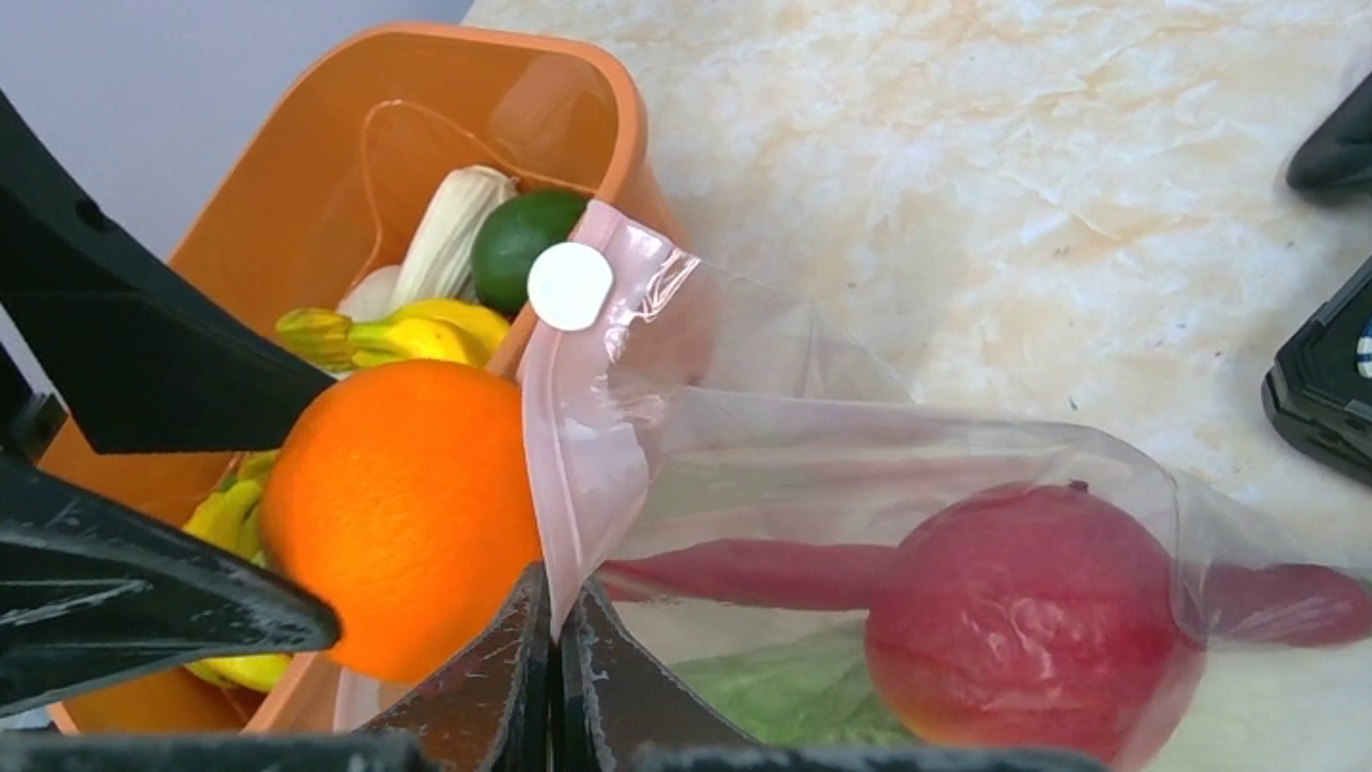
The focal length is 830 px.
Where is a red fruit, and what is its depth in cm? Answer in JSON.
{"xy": [1286, 602], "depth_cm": 30.1}
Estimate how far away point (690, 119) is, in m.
0.561
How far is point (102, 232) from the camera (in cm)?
17.8
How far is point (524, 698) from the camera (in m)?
0.088
